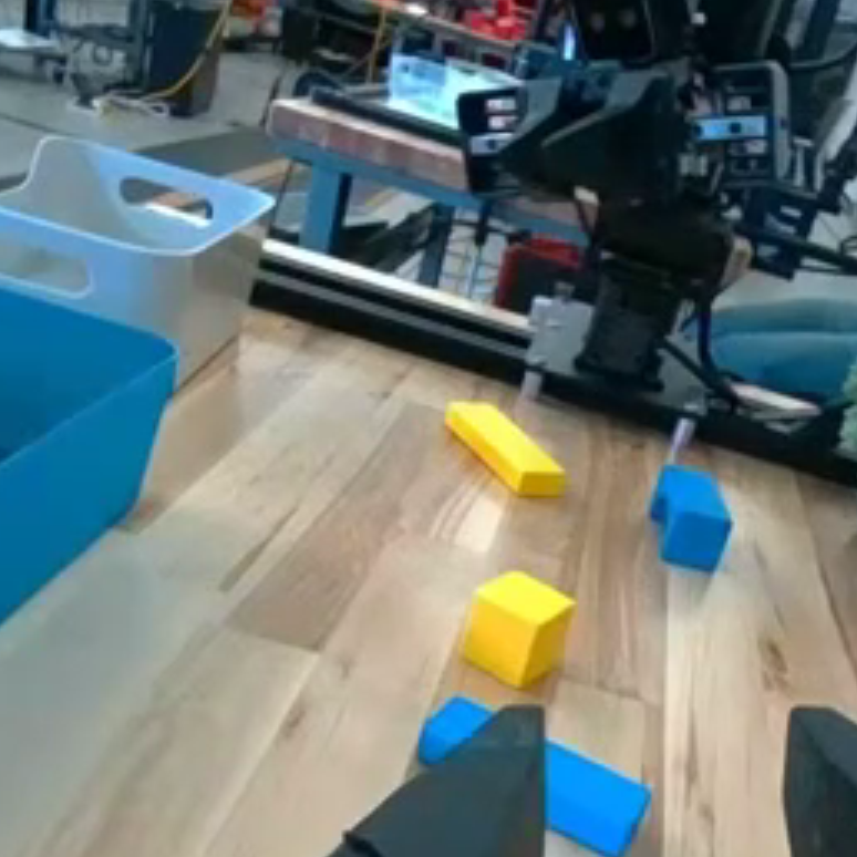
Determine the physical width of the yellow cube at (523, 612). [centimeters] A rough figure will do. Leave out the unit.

4

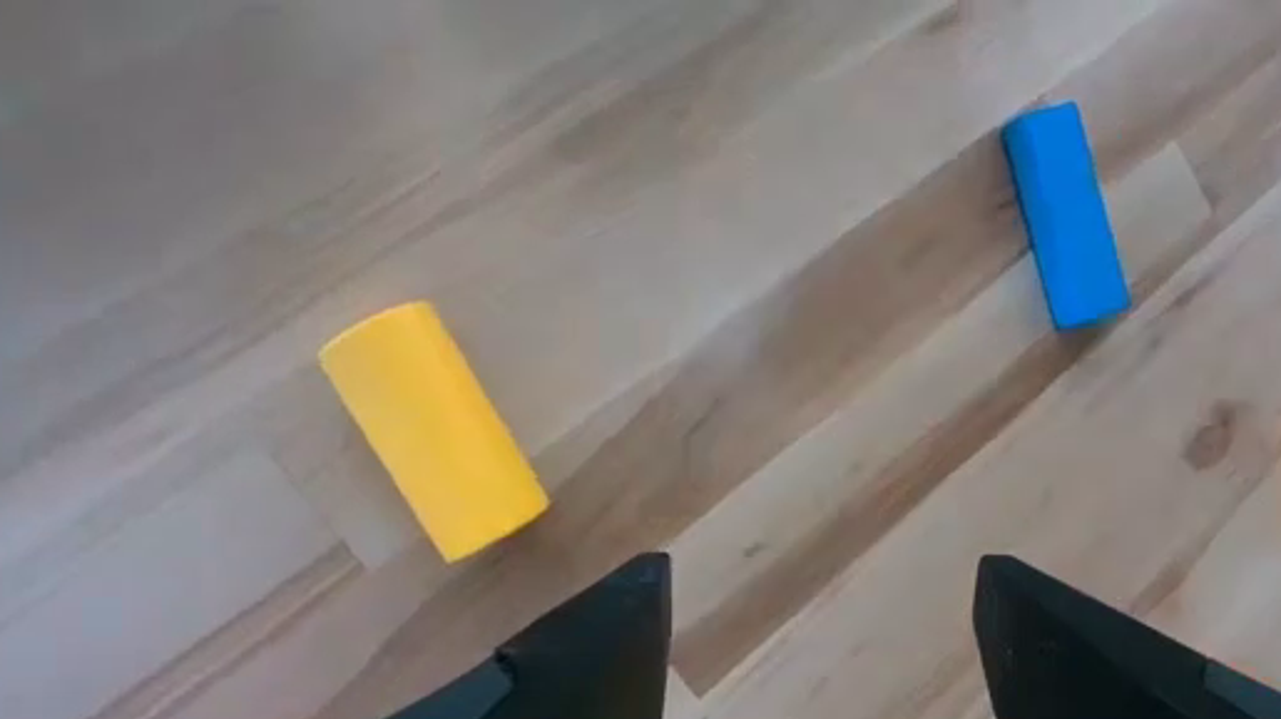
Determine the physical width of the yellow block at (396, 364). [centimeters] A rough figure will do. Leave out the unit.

3

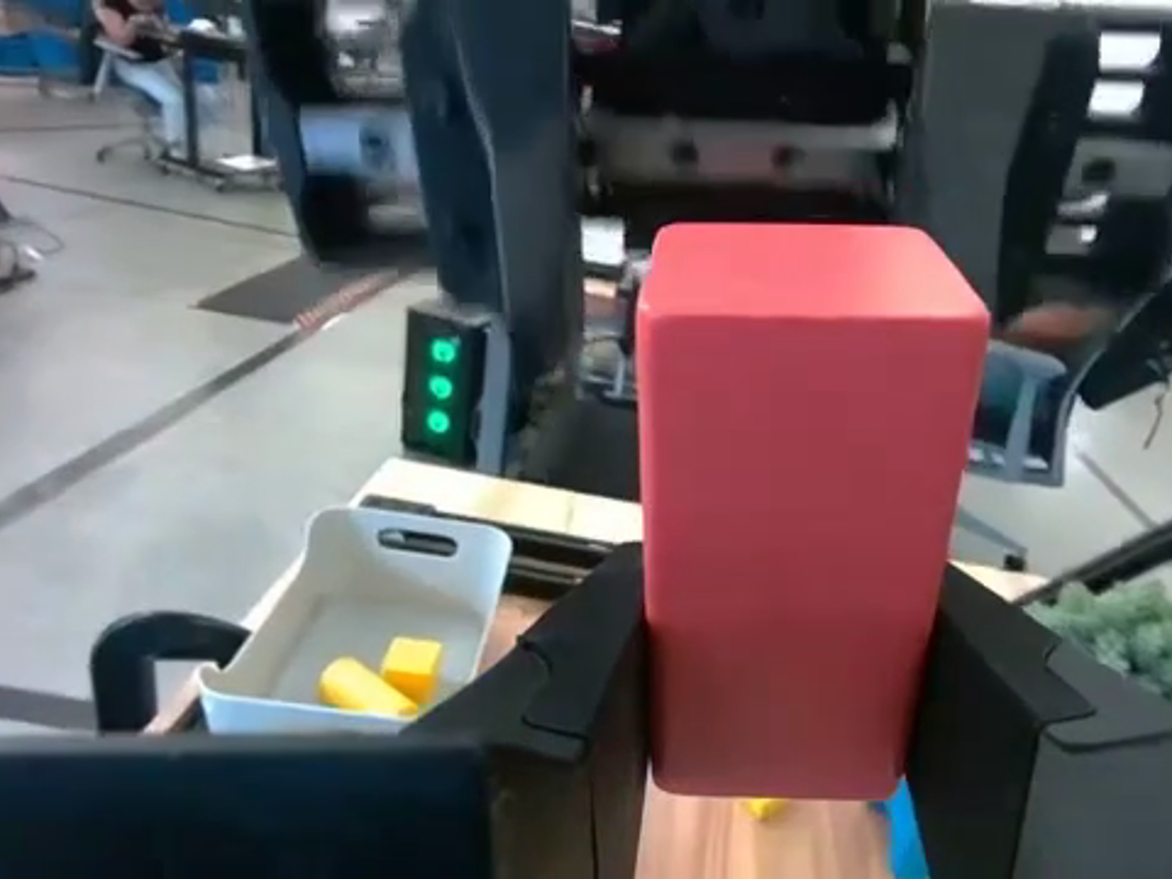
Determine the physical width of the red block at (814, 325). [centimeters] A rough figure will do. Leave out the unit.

3

